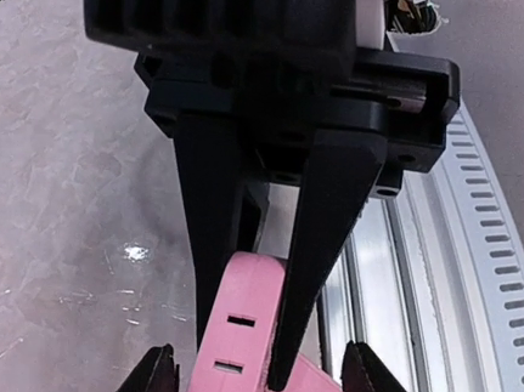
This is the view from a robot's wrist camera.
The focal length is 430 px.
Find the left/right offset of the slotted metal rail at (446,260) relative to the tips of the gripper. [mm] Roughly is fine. From here, 106 mm to the right.
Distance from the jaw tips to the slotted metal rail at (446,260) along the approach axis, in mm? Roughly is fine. 105 mm from the fingertips.
